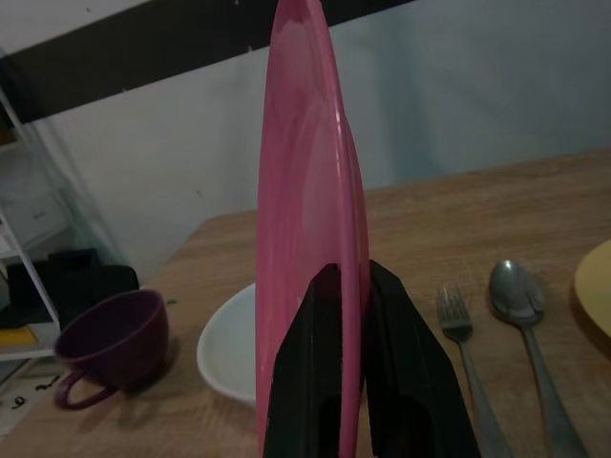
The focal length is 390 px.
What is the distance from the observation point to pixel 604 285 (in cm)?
29.1

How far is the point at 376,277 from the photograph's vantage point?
0.294ft

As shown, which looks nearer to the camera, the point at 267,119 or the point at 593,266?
the point at 267,119

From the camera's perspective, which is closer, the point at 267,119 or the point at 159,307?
the point at 267,119

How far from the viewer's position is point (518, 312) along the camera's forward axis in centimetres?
29.0

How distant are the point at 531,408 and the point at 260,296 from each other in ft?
0.57

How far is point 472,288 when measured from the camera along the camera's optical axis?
33.4 cm

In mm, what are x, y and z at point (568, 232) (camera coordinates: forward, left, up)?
(376, -258, -10)

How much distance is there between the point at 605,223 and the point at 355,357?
41.8cm

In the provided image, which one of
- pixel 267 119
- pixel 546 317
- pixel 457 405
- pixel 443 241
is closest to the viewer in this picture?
pixel 457 405

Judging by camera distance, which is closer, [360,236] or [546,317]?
[360,236]

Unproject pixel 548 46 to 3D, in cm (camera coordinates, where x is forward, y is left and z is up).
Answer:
(94.0, -59.4, 43.0)

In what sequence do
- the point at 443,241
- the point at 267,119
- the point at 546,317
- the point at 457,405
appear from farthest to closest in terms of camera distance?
the point at 443,241
the point at 546,317
the point at 267,119
the point at 457,405

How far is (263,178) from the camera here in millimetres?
210

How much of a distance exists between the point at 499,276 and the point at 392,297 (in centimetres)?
28.9

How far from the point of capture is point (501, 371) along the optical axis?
0.826 feet

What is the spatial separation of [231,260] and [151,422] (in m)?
0.25

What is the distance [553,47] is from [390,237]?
82.2 cm

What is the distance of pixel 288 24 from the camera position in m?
0.14

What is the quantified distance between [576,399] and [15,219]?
1.51m

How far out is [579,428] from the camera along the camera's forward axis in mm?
208

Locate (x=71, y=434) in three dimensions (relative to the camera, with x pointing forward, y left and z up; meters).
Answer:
(0.313, 0.192, -0.174)

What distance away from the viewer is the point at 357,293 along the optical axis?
6.9cm
